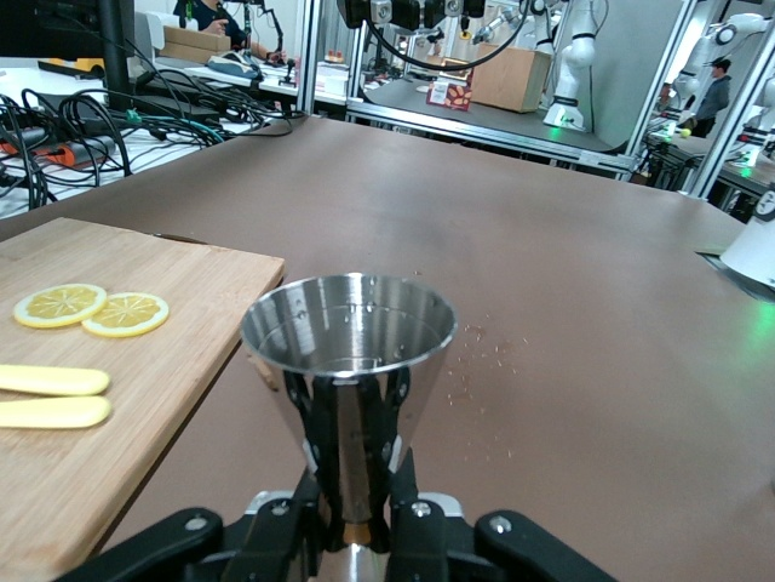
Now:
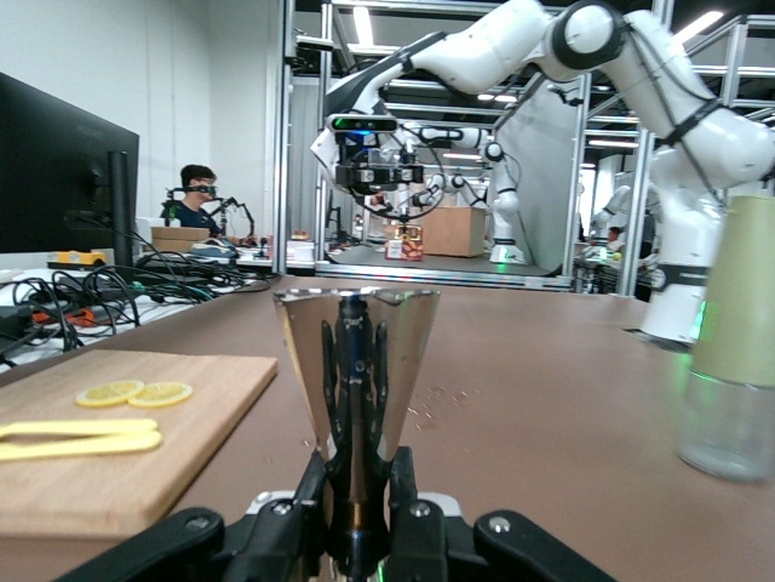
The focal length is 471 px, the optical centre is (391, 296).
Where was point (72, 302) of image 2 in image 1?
[48, 133]
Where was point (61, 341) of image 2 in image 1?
[26, 192]
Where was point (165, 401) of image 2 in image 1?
[129, 330]
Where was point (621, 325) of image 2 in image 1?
[692, 244]
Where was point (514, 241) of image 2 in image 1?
[576, 102]
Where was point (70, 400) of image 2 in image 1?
[8, 310]
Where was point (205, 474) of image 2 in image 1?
[167, 460]
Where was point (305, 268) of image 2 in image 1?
[336, 104]
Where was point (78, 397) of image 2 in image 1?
[17, 307]
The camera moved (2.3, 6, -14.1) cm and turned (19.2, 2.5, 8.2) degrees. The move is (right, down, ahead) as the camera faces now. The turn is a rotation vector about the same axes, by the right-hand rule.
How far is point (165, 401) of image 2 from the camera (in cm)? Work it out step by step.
Same point in image 1: (129, 330)
Lens distortion: small
Without the rotation = (129, 330) rotated by (-19.2, -2.5, -8.2) degrees = (93, 548)
Parallax in y = 548 - 401 = 147 px
Pixels from centre = 548 - 296 = 252 px
Depth = (focal length × move down - pixels from centre × move ahead) / parallax = (471 × 6 - 252 × (-14.1)) / 147 = (2826 - (-3553.2)) / 147 = 6379.2 / 147 = 43.4 cm
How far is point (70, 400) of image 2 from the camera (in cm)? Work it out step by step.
Same point in image 1: (8, 310)
Lens distortion: small
Without the rotation = (8, 310) rotated by (-19.2, -2.5, -8.2) degrees = (-47, 546)
Parallax in y = 546 - 400 = 146 px
Pixels from centre = 546 - 296 = 250 px
Depth = (focal length × move down - pixels from centre × move ahead) / parallax = (471 × 6 - 250 × (-14.1)) / 146 = (2826 - (-3525)) / 146 = 6351 / 146 = 43.5 cm
